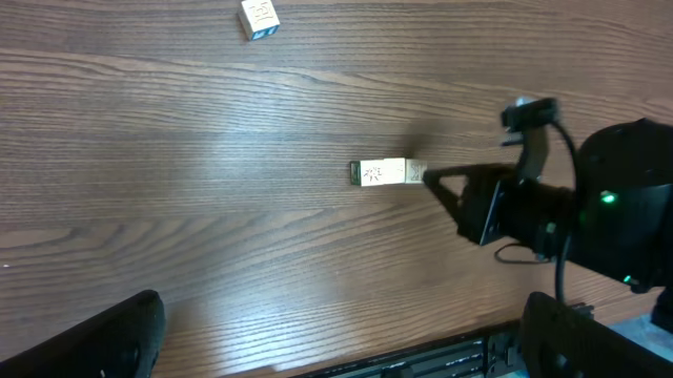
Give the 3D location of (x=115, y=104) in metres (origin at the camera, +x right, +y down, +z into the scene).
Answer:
(-0.214, -0.082, 0.324)

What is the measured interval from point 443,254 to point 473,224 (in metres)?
0.199

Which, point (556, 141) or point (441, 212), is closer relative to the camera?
point (441, 212)

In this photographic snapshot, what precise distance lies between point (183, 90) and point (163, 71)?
0.025m

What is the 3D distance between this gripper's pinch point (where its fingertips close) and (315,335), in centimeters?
36.0

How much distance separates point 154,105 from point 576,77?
0.621 metres

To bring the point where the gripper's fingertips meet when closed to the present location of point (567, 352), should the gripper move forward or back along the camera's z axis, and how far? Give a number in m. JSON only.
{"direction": "back", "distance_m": 0.025}

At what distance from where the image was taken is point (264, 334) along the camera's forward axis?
1.308 ft

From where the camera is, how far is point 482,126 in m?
0.491

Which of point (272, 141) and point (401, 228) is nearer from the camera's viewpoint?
point (272, 141)

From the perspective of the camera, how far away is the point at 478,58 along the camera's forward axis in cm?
47.9

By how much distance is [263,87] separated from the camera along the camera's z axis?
374 millimetres

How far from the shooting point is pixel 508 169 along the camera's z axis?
313 millimetres

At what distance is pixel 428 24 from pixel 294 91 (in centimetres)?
20.5

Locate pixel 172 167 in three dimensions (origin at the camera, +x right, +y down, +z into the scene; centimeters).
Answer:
(-16.9, -2.3, 34.8)

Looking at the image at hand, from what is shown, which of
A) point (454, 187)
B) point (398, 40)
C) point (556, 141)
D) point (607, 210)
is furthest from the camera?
point (556, 141)

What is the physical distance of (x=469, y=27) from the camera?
0.468 m

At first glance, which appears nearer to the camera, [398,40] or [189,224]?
[189,224]

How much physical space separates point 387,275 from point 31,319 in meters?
0.378

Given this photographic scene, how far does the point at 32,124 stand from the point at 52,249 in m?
0.115

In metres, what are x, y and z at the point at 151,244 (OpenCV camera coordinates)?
(-0.190, 0.055, 0.347)

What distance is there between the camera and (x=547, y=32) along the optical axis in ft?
1.710

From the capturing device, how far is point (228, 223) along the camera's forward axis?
1.225 feet

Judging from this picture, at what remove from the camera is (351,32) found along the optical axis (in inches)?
15.98

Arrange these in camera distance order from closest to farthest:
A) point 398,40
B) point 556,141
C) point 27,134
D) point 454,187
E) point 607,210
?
point 607,210 < point 27,134 < point 398,40 < point 454,187 < point 556,141

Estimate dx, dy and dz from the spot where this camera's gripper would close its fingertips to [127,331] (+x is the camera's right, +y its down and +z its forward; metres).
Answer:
(-0.044, -0.003, -0.023)

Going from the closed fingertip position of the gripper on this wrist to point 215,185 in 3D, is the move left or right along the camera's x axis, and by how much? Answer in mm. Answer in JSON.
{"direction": "left", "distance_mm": 130}
